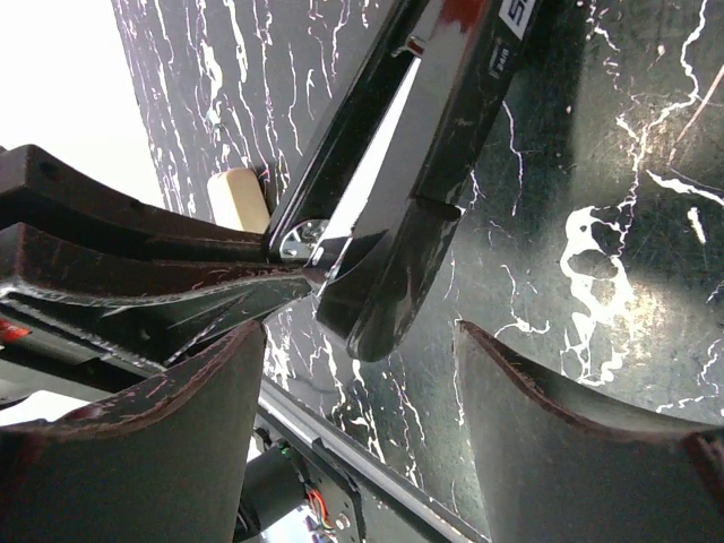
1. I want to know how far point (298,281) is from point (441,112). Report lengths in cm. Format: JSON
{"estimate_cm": 9.6}
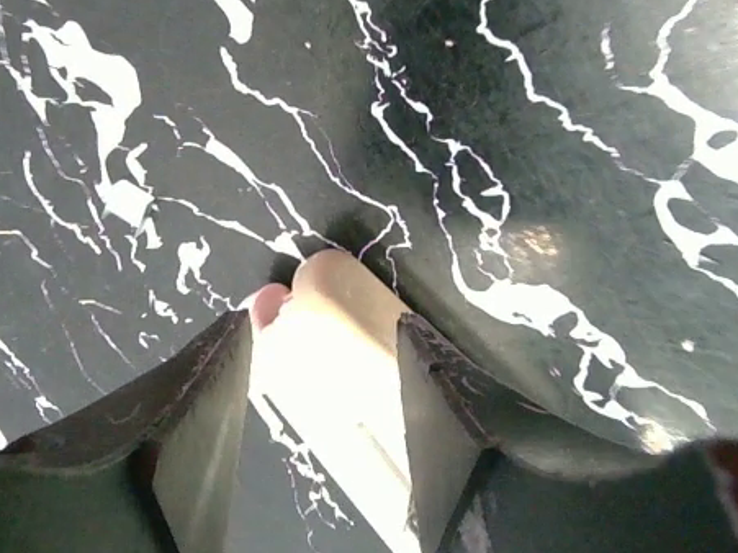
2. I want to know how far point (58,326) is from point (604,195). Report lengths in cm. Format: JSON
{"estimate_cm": 19.5}
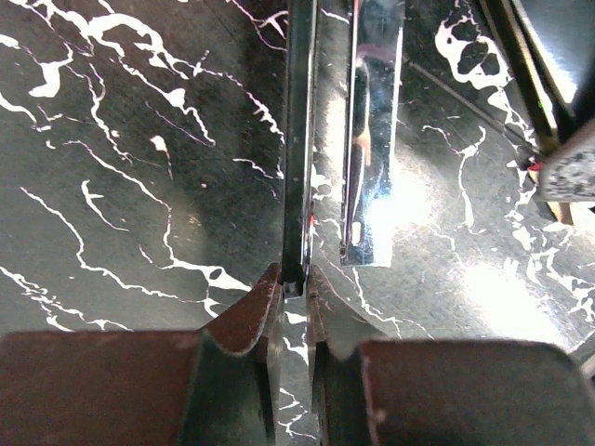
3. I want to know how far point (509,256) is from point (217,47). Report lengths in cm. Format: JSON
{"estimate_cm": 18.3}
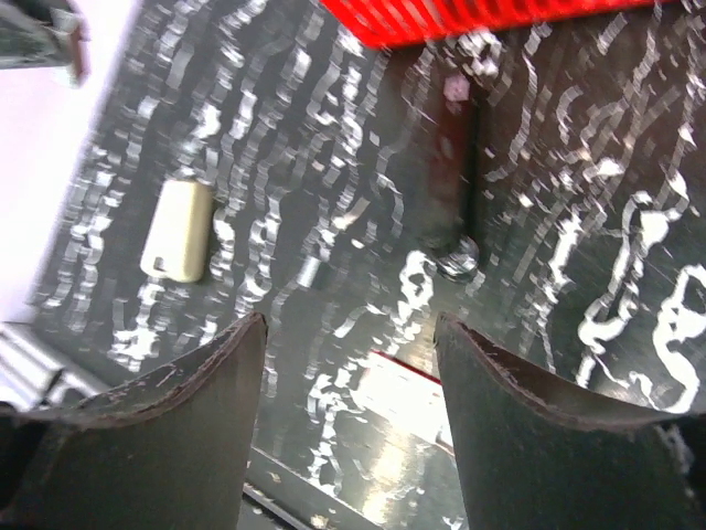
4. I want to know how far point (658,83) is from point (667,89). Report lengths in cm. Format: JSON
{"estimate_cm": 0.8}
